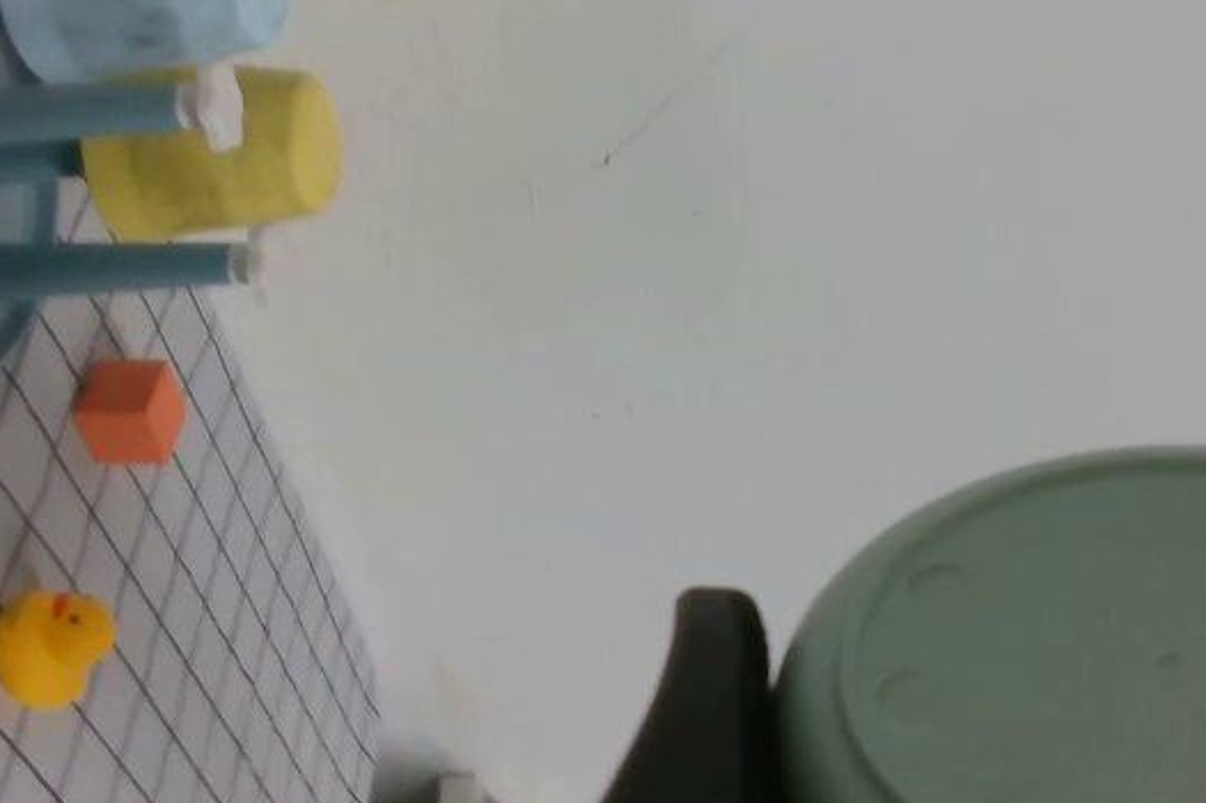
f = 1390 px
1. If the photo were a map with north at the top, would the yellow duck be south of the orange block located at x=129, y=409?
yes
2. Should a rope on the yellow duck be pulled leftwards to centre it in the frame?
no
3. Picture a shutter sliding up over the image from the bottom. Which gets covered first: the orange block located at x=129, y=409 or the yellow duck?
the yellow duck
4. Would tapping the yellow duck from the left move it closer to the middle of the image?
yes
